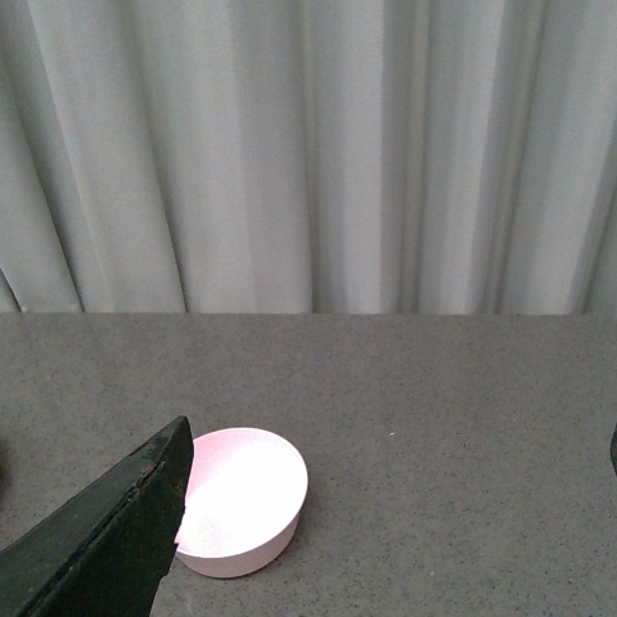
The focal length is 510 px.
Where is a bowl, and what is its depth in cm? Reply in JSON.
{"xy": [241, 499], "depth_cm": 43.6}
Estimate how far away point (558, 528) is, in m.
0.411
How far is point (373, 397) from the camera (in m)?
0.553
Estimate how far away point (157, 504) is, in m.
0.084
